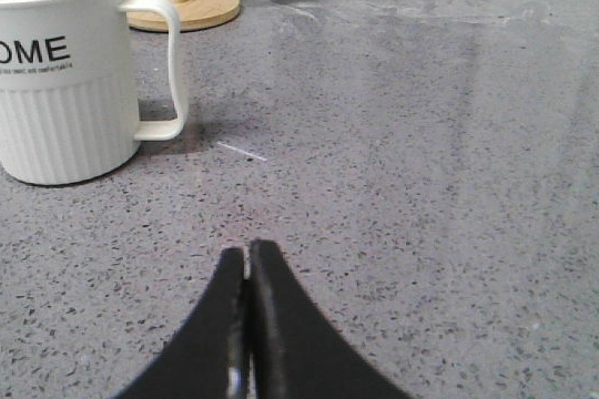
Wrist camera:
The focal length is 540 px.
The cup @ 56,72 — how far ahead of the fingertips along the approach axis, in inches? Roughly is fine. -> That'd be 6 in.
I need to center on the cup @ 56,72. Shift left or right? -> That's left.
